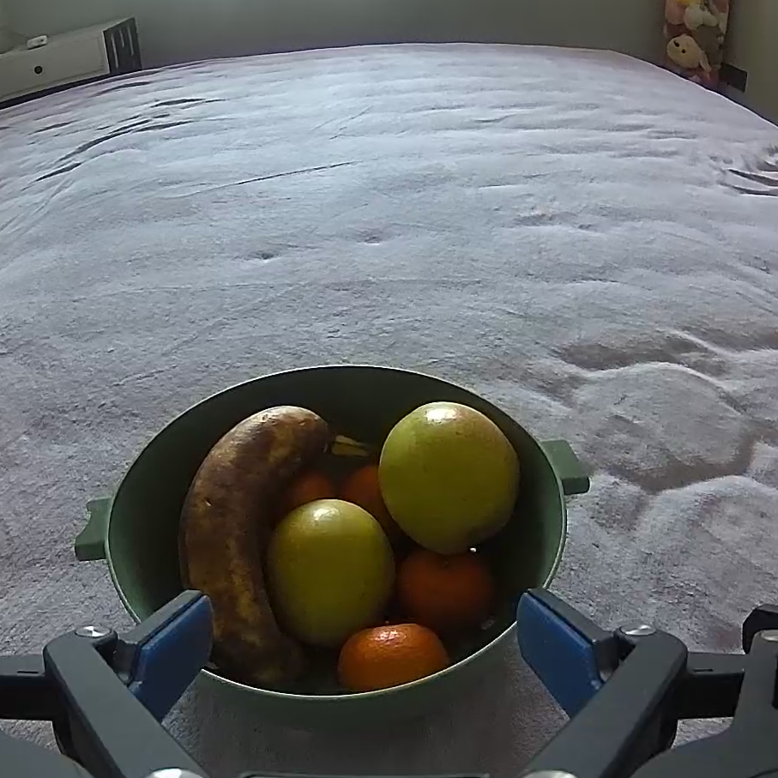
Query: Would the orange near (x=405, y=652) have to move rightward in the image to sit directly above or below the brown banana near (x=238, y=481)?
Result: no
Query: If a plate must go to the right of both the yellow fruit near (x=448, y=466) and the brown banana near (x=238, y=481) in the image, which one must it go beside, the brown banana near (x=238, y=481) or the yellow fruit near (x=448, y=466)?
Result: the yellow fruit
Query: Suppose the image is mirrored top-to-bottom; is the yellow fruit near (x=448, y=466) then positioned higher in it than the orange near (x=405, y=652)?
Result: no
